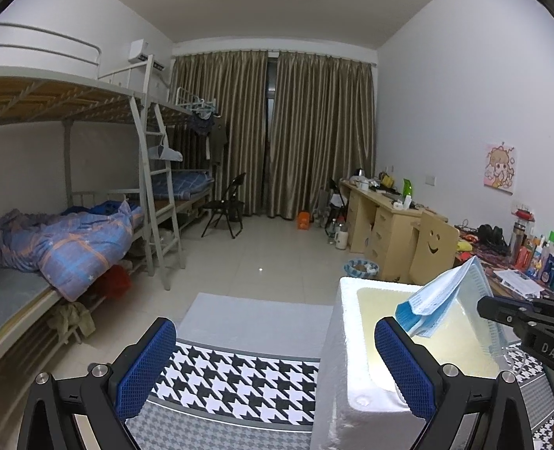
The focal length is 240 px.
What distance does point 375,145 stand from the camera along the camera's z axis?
11.500 feet

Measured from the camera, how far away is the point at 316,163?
3625mm

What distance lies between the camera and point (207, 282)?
74.11 inches

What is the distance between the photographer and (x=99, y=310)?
4.255 ft

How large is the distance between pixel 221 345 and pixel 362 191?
7.976 ft

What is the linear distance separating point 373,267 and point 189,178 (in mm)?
2664

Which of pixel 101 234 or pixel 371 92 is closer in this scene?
pixel 101 234

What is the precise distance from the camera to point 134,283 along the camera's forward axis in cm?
172.0

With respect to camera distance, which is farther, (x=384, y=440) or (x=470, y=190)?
(x=470, y=190)

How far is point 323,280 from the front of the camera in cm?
207.6

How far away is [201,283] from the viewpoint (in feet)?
6.15

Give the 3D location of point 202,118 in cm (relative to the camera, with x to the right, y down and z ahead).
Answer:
(-87.0, -127.8, 257.0)

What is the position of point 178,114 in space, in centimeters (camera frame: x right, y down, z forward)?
(-108.6, -126.1, 235.8)

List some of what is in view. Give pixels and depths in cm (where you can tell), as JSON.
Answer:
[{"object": "box", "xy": [339, 372]}, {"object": "mask", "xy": [445, 293], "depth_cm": 13.9}, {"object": "houndstooth tablecloth", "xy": [241, 383], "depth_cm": 28.2}]

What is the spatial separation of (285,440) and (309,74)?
404.1cm

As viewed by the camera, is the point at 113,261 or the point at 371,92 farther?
the point at 371,92

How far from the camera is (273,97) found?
3.50m

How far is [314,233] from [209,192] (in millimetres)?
1640
